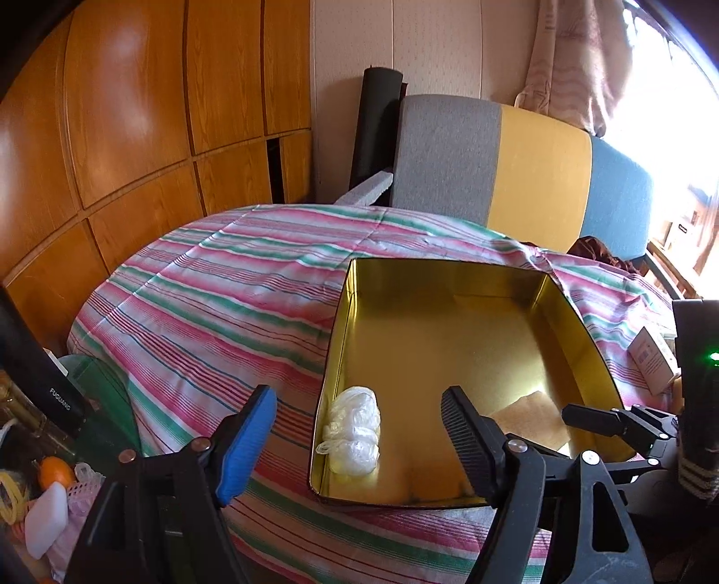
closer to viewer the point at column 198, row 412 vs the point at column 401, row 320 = the point at column 198, row 412
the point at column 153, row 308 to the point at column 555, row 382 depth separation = 0.102 m
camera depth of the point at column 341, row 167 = 1.258 m
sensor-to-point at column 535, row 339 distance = 0.294 m
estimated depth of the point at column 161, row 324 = 0.321 m
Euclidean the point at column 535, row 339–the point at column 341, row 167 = 1.274 m
